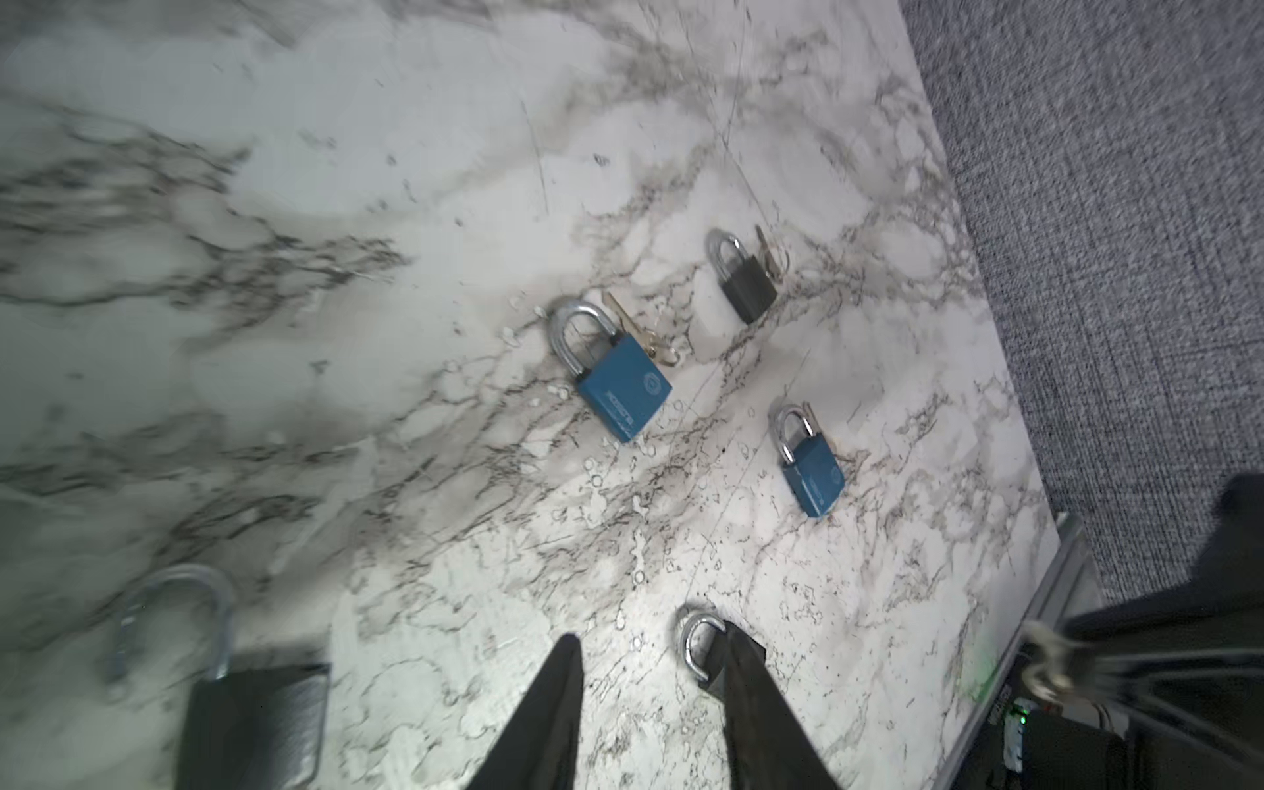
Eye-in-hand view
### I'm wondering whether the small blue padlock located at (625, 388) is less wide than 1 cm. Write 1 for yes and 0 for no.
0

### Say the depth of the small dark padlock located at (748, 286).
Approx. 26.4 cm

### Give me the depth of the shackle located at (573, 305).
Approx. 20.1 cm

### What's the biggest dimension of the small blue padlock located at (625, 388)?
Approx. 6.3 cm

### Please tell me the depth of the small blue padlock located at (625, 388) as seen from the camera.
Approx. 20.3 cm

